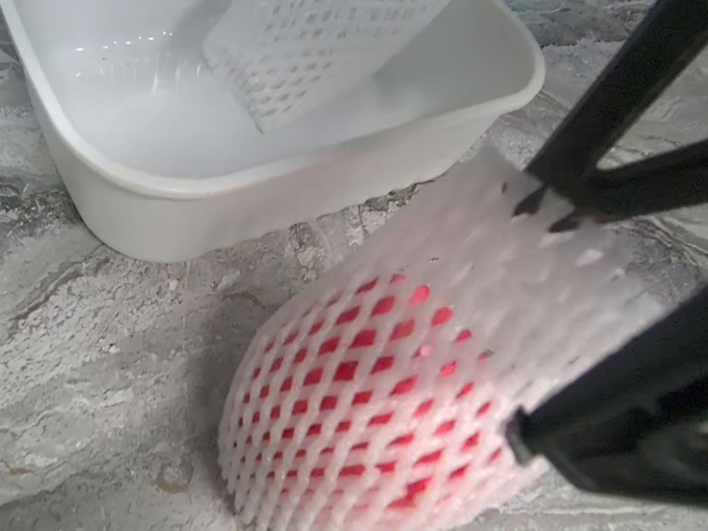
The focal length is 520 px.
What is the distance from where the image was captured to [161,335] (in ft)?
0.675

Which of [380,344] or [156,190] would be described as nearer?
[380,344]

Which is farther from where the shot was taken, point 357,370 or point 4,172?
point 4,172

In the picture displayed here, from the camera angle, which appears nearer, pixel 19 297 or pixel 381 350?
pixel 381 350

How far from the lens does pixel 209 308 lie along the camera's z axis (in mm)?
223

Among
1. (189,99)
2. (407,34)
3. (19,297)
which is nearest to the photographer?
(19,297)

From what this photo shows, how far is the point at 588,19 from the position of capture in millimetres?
504

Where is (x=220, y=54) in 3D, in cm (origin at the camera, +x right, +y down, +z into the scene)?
(-7.3, -10.9, 28.7)

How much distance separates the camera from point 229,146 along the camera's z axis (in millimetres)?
273

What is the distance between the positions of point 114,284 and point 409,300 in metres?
0.135

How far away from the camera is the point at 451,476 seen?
0.132m

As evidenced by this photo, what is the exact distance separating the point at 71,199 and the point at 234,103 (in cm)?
10.9

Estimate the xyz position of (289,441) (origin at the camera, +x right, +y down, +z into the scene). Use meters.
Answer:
(-0.018, 0.045, 0.144)

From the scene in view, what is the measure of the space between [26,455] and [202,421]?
67mm

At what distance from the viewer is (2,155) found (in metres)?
0.215

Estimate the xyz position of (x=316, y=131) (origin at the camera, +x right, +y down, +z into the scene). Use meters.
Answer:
(-0.023, -0.070, 0.307)

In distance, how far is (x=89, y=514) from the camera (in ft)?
0.524

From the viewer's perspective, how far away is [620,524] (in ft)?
0.834

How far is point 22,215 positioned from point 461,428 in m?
0.192

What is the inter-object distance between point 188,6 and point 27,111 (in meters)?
0.105

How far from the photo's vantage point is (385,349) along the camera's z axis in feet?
0.437

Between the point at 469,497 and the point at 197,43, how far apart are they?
0.256m

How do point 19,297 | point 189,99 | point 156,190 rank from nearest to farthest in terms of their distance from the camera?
point 156,190 → point 19,297 → point 189,99
